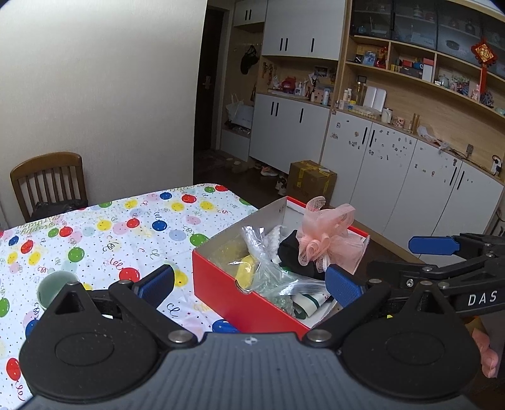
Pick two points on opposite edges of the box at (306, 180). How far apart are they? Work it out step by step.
Physical size ≈ 41.0 cm
Opposite edges: (288, 177), (334, 187)
Apparent size = √((334 - 288)² + (187 - 177)²) = 47 px
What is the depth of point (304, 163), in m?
2.048
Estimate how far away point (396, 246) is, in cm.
167.1
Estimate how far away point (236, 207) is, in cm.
65.4
